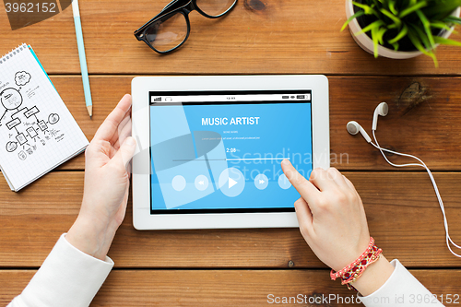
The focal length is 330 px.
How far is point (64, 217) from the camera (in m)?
0.42
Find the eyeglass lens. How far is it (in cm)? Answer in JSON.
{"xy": [168, 32], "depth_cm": 41.8}
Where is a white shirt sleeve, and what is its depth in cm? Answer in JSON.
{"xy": [401, 291], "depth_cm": 36.2}
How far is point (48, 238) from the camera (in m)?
0.41
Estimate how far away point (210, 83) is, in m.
0.41
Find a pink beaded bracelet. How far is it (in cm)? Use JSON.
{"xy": [358, 265], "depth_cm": 36.6}
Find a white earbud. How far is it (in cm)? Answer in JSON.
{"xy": [381, 112], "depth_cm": 41.0}
